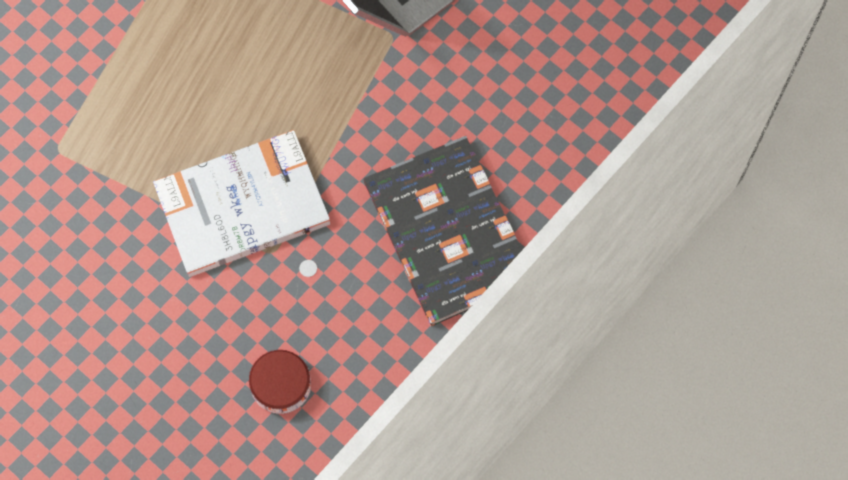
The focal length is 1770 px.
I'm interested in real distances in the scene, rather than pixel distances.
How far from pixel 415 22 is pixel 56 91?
543 millimetres

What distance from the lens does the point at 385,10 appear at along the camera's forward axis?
261.9 cm

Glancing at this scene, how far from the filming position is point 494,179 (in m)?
2.572

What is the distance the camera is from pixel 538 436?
3236 millimetres

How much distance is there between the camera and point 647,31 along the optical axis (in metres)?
2.647

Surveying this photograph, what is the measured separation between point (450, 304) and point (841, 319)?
1105 mm

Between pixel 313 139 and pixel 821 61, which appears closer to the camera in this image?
pixel 313 139

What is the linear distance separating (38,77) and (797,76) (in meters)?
1.553

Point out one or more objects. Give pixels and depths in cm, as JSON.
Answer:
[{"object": "can", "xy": [280, 381], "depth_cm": 244.0}]

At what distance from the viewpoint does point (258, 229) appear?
99.30 inches

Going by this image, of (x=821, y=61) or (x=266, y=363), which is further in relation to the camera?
(x=821, y=61)

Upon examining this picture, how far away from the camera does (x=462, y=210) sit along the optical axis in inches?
99.80

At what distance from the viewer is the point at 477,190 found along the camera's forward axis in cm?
254.5

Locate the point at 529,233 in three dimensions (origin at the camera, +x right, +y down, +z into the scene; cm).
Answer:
(15.2, -0.9, 254.5)

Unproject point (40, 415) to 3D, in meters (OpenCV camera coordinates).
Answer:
(-0.534, 0.245, 2.462)

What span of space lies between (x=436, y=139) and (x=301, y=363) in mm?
397

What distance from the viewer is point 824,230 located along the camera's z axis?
3361mm
